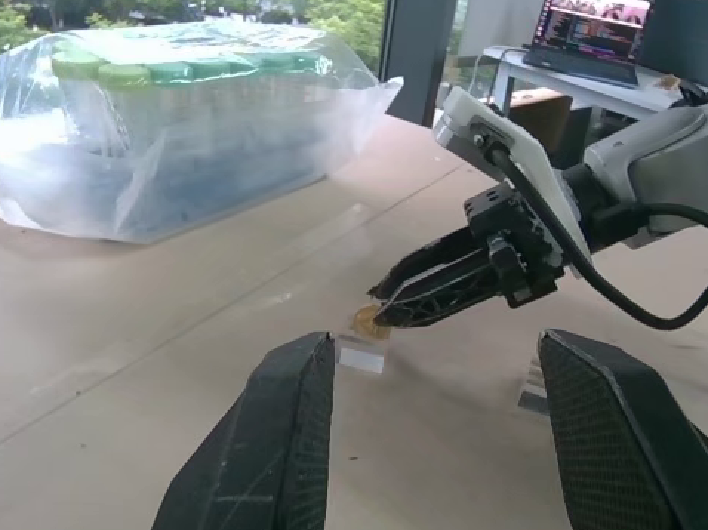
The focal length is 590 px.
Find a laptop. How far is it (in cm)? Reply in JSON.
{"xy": [588, 33], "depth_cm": 148.6}
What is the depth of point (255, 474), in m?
0.064
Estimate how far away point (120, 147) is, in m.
0.409
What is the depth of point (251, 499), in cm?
6.1
